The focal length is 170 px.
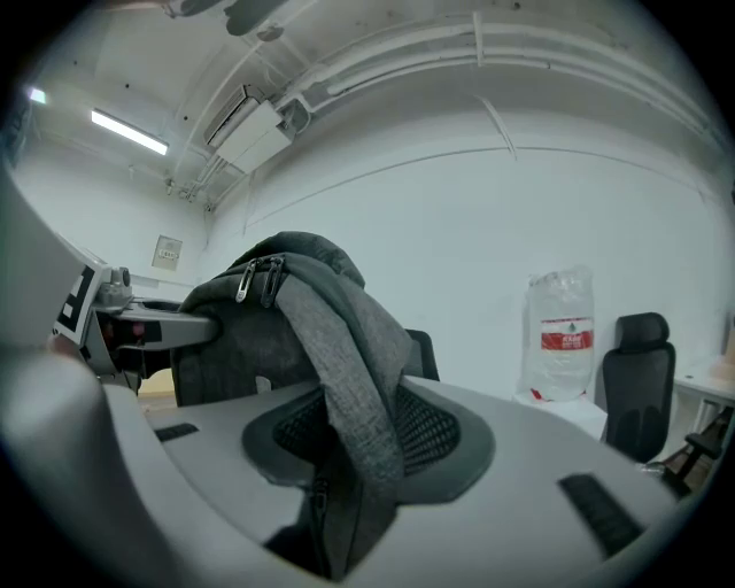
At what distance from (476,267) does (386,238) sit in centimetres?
46.3

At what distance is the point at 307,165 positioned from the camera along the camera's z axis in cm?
135.9

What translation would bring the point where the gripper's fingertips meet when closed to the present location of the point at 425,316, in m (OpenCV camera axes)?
(0.262, 0.056, 0.646)

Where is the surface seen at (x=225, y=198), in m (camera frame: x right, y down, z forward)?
(-2.337, -1.540, 2.157)

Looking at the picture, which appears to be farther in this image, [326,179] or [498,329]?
[326,179]

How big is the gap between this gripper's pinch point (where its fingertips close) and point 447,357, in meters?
0.713

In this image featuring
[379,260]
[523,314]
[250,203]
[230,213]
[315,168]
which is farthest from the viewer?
[230,213]

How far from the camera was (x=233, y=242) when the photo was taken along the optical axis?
1.744m

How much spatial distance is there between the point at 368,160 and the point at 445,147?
20.48 inches

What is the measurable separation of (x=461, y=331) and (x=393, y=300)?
33.7 cm

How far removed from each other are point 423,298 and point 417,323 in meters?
0.118

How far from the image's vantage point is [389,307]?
829mm

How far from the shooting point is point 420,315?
2.502 ft

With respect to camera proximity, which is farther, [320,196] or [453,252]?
[320,196]

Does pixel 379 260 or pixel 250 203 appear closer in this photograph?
pixel 379 260

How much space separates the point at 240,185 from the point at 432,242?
2811 mm

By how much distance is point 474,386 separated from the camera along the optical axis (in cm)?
61.7

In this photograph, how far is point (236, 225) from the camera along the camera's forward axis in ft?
5.962

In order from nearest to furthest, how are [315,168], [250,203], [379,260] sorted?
[379,260] < [315,168] < [250,203]

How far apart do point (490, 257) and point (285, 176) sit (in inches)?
76.05

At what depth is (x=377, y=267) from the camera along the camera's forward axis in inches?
35.05

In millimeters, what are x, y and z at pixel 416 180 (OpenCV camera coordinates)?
(270, -630, 866)

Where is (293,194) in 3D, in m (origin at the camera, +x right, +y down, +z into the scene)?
(-0.663, -0.861, 1.347)

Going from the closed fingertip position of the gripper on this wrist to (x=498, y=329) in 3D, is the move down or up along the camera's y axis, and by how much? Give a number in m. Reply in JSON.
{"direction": "down", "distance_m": 0.100}

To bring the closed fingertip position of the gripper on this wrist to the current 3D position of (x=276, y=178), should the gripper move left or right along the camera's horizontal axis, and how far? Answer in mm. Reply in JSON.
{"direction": "left", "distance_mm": 1012}

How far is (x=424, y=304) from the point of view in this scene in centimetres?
76.3

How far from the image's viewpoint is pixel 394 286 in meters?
0.835
